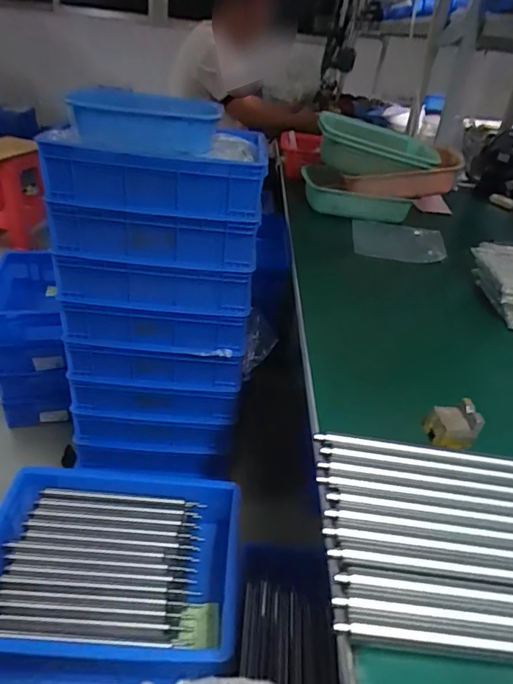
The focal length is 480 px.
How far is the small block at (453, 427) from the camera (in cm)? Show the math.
Endpoints: (423, 424), (484, 424)
Real size ≈ 7.3 cm
Size in the image = 484 − 423 = 61 px
Distance = focal length × real size / size in the image = 480 × 7.3 / 61 = 57.4 cm
